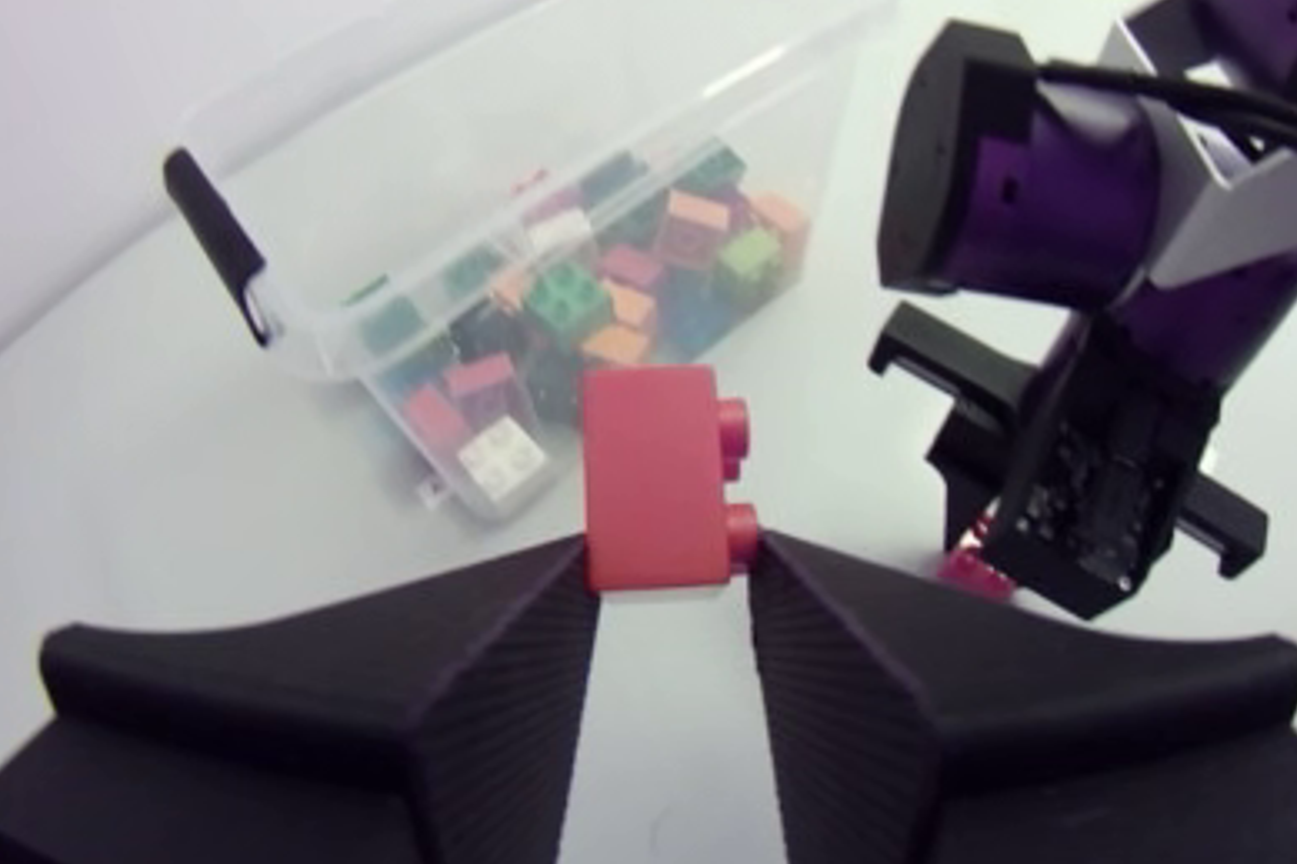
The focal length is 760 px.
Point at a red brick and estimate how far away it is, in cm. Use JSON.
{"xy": [665, 482], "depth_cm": 10.7}
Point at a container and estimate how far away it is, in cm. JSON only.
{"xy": [275, 135], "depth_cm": 29.9}
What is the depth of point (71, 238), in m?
0.46
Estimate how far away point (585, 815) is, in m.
0.25
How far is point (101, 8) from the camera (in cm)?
38.8
